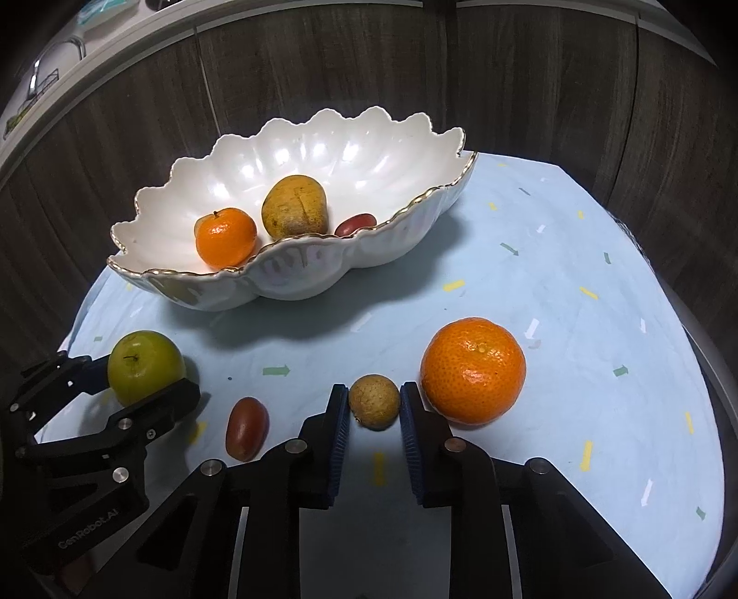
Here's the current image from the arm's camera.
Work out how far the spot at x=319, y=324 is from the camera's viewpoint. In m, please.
0.156
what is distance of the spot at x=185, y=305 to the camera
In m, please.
0.122
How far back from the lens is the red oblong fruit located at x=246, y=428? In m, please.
0.109
